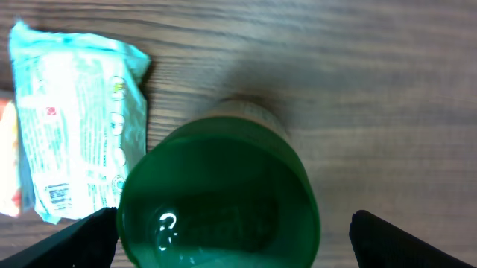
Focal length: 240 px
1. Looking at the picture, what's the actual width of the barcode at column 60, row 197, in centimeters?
It's about 1.3 cm across.
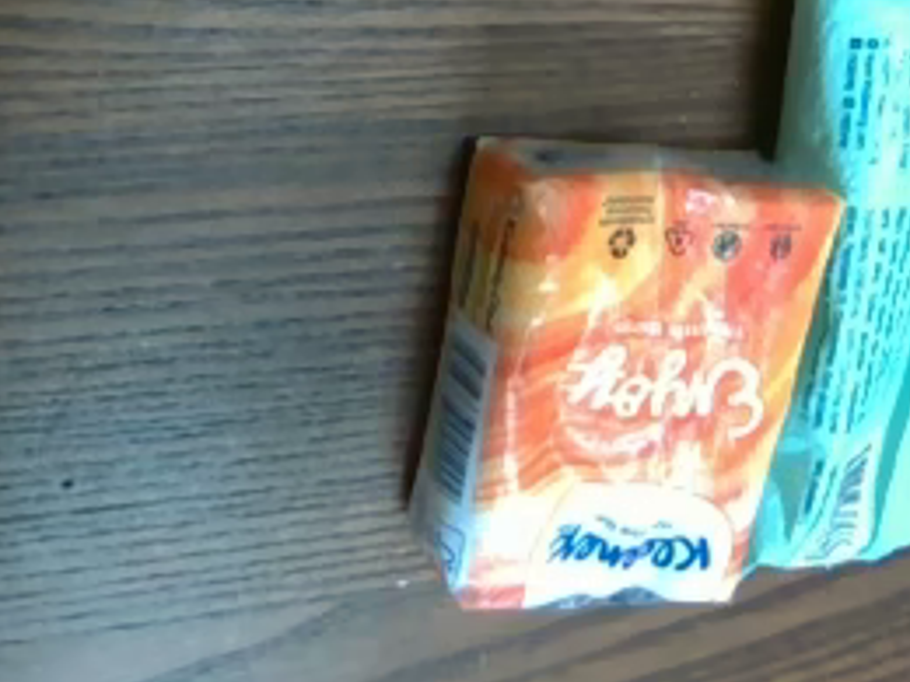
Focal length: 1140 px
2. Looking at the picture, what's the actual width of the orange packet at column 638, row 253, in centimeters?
It's about 5.5 cm across.
